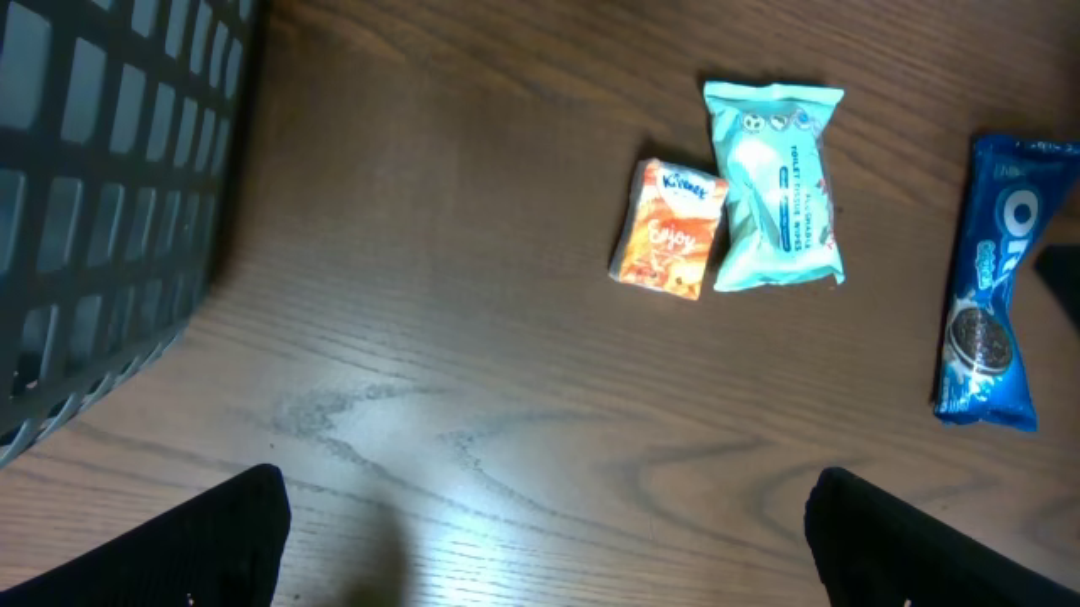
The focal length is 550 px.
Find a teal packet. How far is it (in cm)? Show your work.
Pixel: (770, 118)
Opposite edges: (773, 84), (775, 283)
Apparent span = √((775 - 773)² + (283 - 84)²) = 199 px
Actual span ≈ 11.8 cm
Depth = focal length × actual span / apparent span = 550 × 11.8 / 199 = 32.6 cm
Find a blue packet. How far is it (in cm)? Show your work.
Pixel: (1025, 171)
Opposite edges: (982, 421), (1030, 140)
Apparent span = √((1030 - 982)² + (421 - 140)²) = 285 px
Actual span ≈ 19.3 cm
Depth = focal length × actual span / apparent span = 550 × 19.3 / 285 = 37.2 cm
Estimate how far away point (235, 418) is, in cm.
31.7
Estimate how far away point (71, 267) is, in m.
0.154
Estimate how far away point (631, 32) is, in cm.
32.5
